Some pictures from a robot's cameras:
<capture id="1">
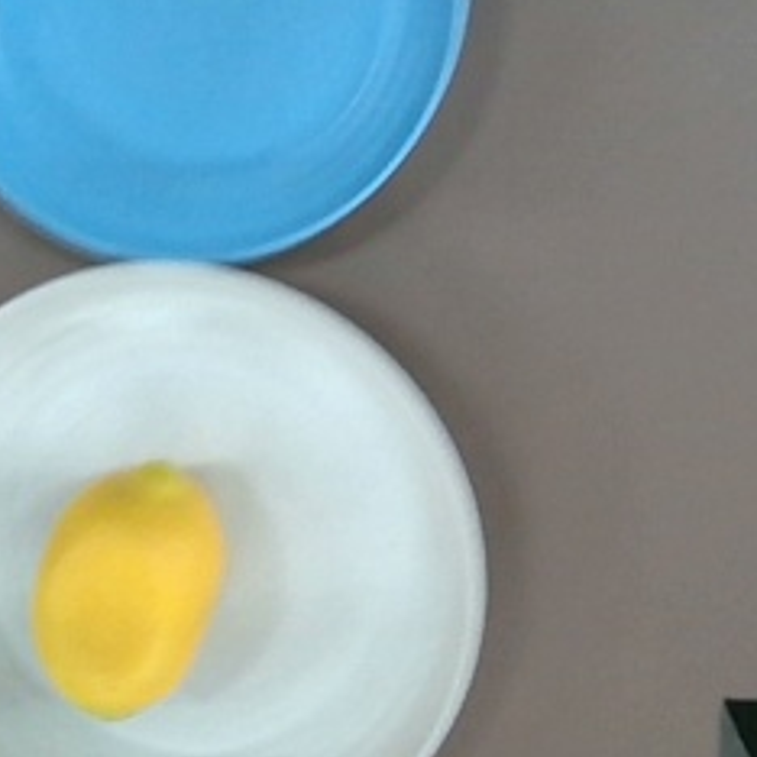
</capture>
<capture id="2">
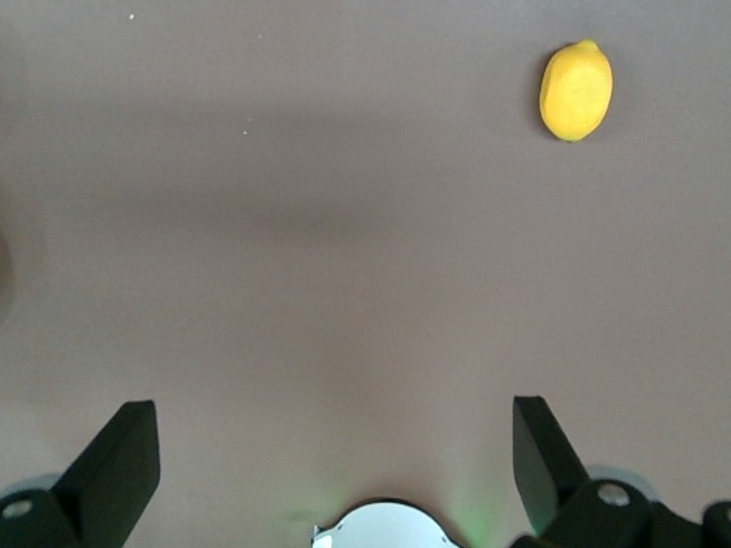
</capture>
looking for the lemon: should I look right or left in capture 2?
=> Right.
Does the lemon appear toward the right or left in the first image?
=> Left.
